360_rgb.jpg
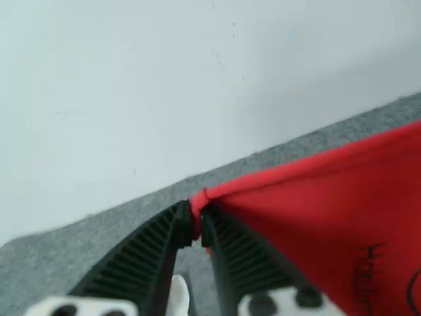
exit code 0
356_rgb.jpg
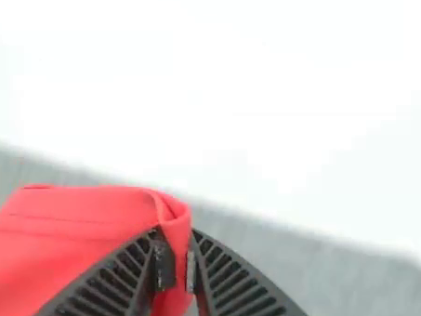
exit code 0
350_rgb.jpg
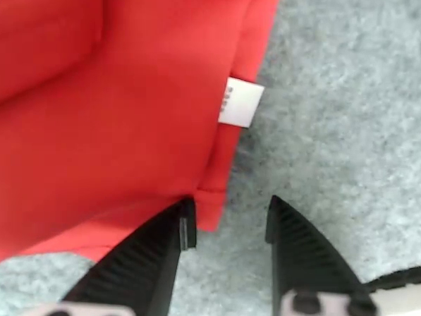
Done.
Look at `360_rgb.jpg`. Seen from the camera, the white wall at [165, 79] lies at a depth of thirty-five centimetres.
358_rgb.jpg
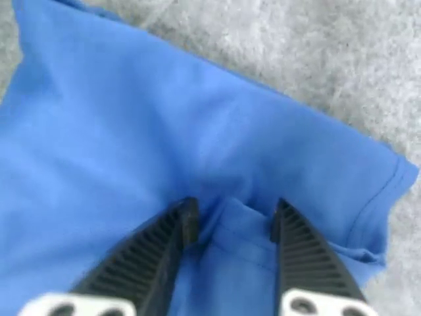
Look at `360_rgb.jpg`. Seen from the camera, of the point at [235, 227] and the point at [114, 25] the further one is the point at [114, 25].
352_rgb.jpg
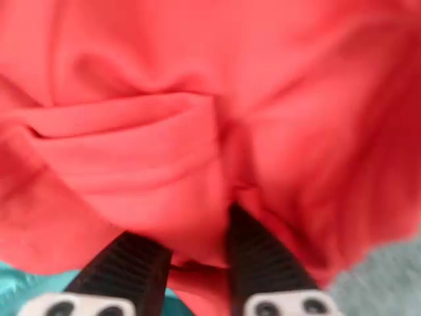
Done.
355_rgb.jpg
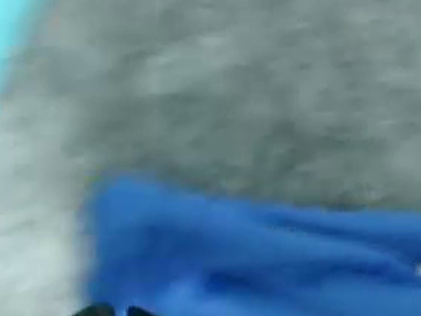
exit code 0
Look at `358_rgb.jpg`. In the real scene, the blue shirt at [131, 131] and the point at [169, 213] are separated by four centimetres, point to point.
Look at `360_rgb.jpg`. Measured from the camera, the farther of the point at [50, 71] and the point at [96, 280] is the point at [50, 71].
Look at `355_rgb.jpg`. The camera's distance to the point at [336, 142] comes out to fourteen centimetres.
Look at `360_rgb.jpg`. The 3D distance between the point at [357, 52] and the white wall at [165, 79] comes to twenty-four centimetres.
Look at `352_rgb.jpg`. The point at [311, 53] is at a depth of eleven centimetres.
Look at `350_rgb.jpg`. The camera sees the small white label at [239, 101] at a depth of eleven centimetres.
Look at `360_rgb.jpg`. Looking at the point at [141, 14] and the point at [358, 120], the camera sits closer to the point at [141, 14].
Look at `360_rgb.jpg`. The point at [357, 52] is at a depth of thirty-seven centimetres.
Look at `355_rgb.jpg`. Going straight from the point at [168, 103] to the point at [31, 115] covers three centimetres.
